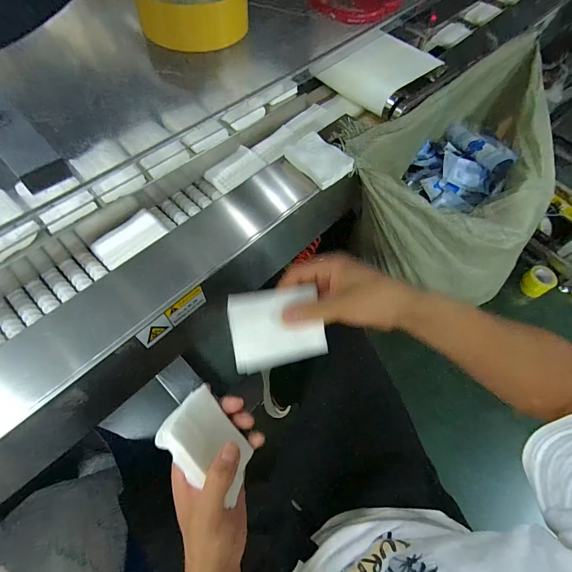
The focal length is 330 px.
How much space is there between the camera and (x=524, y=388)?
36.6 centimetres

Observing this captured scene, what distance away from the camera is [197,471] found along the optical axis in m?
0.32

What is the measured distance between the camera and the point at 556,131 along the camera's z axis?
1.30m

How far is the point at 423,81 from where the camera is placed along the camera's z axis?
698 millimetres

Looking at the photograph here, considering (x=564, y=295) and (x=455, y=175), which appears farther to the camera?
(x=564, y=295)

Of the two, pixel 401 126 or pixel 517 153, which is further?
pixel 517 153

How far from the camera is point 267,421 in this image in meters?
0.64

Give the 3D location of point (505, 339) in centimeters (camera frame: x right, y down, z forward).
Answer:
(23.9, 5.9, 35.9)

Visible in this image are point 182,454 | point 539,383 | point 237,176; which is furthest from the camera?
point 237,176

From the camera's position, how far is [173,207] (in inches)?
23.35

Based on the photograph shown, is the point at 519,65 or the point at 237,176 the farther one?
the point at 519,65

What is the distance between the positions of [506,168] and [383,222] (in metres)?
0.43

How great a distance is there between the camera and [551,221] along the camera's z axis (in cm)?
162.9

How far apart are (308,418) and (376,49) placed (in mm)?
789

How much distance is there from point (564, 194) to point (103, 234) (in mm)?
2157

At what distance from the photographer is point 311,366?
683 millimetres

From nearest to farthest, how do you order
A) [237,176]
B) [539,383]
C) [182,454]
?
[182,454], [539,383], [237,176]

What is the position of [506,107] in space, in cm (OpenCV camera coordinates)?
(56.7, -46.1, 85.0)

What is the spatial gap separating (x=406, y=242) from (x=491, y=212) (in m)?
0.24

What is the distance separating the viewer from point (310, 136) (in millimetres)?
571

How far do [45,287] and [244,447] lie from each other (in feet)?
1.30

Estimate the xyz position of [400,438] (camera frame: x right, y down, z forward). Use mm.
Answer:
(213, 285, 616)

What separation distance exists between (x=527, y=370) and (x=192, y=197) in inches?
22.09
